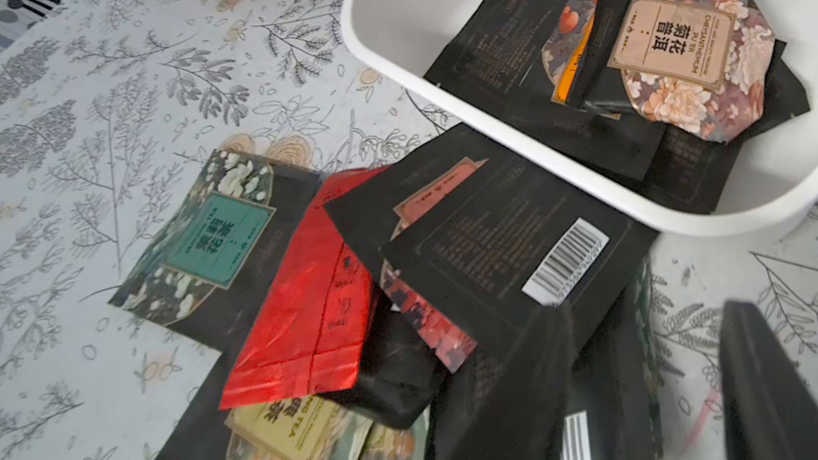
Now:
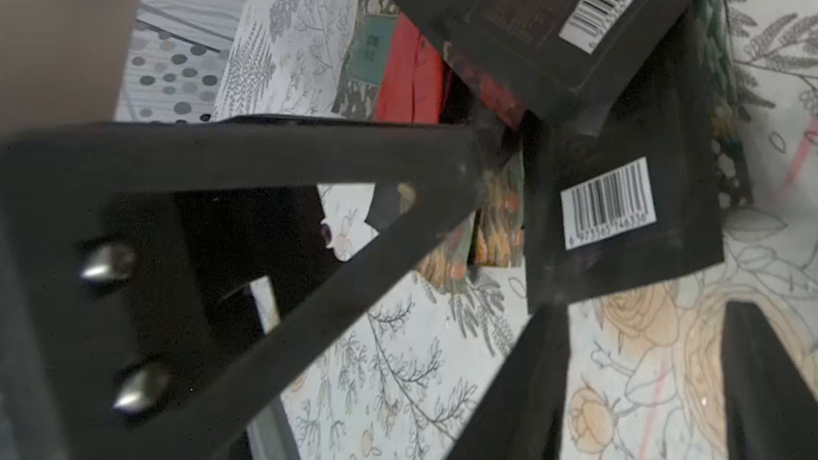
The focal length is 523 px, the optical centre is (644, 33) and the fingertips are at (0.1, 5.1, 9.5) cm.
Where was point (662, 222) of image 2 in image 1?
out of view
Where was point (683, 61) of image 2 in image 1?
[620, 330]
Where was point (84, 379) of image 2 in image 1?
out of view
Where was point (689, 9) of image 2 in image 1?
[627, 286]
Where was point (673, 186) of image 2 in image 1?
[606, 441]
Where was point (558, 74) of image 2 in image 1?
[520, 325]
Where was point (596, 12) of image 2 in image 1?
[557, 274]
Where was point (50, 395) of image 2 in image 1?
out of view
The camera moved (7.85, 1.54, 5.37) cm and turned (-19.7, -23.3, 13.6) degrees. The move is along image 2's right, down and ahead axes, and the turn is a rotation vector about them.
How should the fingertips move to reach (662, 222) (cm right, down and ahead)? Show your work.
Match in image 1: out of view, so can't triangulate
Depth by eye ≈ 13.4 cm
Right of the camera ≈ 0.5 cm
Down from the camera ≈ 4.5 cm
From the fingertips = (right, down, depth) - fingertips = (0.5, 4.5, 13.4) - (0.1, 5.1, 9.5) = (0.4, -0.6, 3.9) cm
Between the fingers? no
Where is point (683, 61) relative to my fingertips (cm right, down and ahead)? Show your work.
Match in image 1: (620, 330)
Lens distortion: small
With the camera's turn undone = (620, 330) rotated by (19.7, 23.3, -13.6) degrees = (880, 111)
Shift in x = 880 - 683 = 197 px
Pixels from centre = 880 - 644 = 236 px
Depth = (focal length × move right - pixels from centre × move ahead) / shift = (523 × 7.85 - 236 × 5.37) / 197 = (4105.55 - 1267.32) / 197 = 2838.23 / 197 = 14.4 cm
Right of the camera = (x - centre x) × depth / focal length = (683 - 644) × 14.4 / 523 = 1.1 cm
Down from the camera = (y - centre y) × depth / focal length = (61 - 33) × 14.4 / 523 = 0.8 cm
From the fingertips = (right, down, depth) - fingertips = (1.1, 0.8, 14.4) - (0.1, 5.1, 9.5) = (1.0, -4.3, 4.9) cm
Between the fingers? no
